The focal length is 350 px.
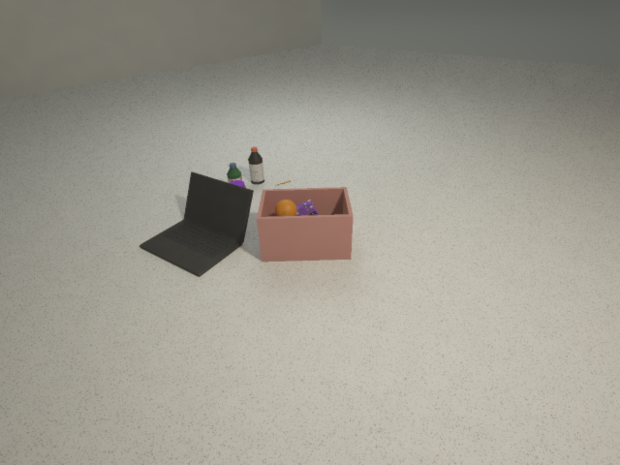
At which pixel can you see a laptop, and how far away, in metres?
[204, 226], 1.352 metres

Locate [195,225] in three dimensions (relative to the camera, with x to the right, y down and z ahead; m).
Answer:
(-0.445, -0.028, 1.367)

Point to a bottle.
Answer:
[256, 167]

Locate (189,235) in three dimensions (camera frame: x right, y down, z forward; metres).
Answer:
(-0.446, 0.013, 1.305)

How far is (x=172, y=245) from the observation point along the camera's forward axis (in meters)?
1.259

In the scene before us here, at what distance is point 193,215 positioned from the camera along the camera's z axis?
1.379 meters

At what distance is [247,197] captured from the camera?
4.063 ft

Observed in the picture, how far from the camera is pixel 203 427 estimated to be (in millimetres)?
736

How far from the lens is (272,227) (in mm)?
1110

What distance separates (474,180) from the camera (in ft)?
5.420

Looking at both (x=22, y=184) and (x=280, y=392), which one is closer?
(x=280, y=392)

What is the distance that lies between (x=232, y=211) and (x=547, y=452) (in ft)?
3.515

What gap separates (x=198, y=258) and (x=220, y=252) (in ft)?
0.248

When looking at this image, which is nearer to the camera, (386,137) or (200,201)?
(200,201)

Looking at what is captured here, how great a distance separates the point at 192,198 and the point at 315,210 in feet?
1.650

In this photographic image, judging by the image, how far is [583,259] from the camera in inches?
45.62

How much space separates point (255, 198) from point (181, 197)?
0.336 m

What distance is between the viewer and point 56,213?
4.897 feet

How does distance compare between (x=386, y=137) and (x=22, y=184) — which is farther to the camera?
(x=386, y=137)
